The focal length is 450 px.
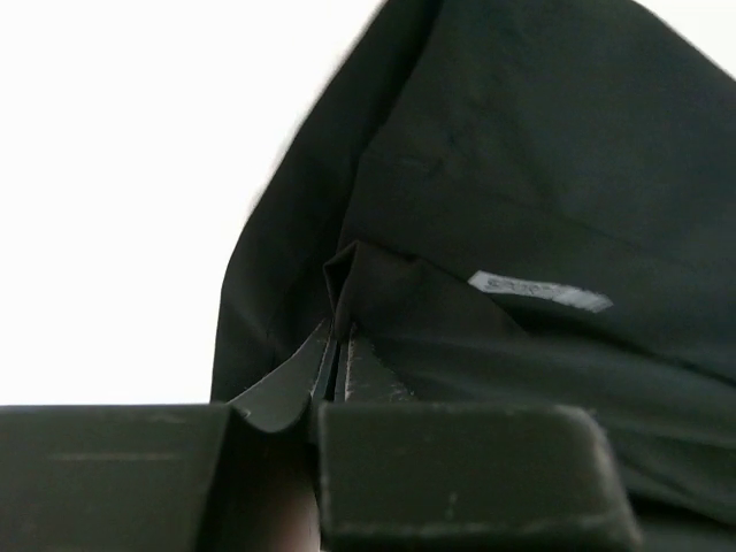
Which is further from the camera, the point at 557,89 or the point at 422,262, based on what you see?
the point at 422,262

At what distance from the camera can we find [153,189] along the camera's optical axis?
0.14 metres

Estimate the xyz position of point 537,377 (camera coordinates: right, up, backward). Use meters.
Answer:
(0.069, -0.038, -0.175)

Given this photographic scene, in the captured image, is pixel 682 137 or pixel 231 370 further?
pixel 231 370

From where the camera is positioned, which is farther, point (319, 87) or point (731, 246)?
point (731, 246)

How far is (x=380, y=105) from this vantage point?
0.13 m

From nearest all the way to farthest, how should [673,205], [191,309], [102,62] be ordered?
1. [102,62]
2. [673,205]
3. [191,309]

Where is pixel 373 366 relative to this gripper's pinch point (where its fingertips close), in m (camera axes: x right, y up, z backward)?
(0.008, -0.002, 0.048)

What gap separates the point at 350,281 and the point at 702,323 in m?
0.13

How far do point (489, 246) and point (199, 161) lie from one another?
0.10 meters

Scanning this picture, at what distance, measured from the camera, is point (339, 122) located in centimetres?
13.4

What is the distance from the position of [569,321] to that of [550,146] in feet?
0.22

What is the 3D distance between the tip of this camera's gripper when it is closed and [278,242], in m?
0.04

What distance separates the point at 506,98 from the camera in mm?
131

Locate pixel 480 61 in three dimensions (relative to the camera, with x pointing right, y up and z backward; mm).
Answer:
(34, 62, -127)

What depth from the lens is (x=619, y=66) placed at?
123 mm

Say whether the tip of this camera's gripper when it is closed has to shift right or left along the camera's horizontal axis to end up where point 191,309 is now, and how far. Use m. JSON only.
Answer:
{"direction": "left", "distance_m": 0.059}

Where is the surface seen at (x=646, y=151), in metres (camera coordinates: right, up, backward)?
(0.088, 0.039, -0.136)

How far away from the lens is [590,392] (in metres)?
0.18

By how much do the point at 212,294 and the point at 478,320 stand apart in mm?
100

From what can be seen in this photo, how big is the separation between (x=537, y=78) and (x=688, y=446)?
166 millimetres

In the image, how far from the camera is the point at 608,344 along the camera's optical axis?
0.17 m

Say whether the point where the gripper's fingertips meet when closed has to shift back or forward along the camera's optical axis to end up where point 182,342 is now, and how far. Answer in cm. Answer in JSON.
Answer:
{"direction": "forward", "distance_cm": 3.4}

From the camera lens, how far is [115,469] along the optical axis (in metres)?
0.03

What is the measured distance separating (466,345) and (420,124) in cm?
8.2

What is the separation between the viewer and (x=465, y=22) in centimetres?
12.1

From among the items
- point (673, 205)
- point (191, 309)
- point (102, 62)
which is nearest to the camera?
point (102, 62)
